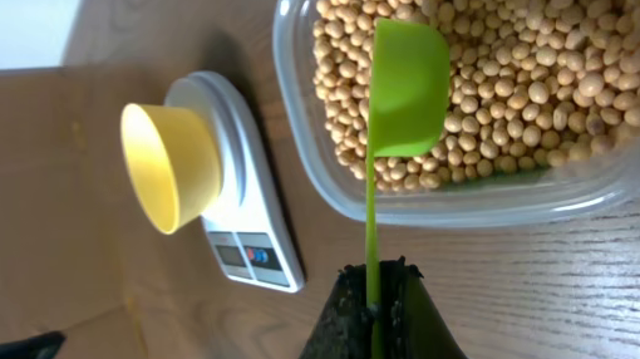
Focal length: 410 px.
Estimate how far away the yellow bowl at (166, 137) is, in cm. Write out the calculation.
Physical span ~ 10.0 cm
Edge pixels: (159, 106), (188, 221)
Apparent span = sqrt((188 - 159)**2 + (221 - 106)**2) = 119 px
Distance = focal length * physical span / apparent span = 410 * 10.0 / 119 = 34.5 cm
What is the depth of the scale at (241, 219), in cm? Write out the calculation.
Physical span ~ 21.6 cm
Edge pixels: (197, 71), (264, 286)
Apparent span = sqrt((264 - 197)**2 + (286 - 71)**2) = 225 px
Distance = focal length * physical span / apparent span = 410 * 21.6 / 225 = 39.4 cm
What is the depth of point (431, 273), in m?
0.261
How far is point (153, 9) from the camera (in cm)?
48.4
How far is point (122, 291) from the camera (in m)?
1.015
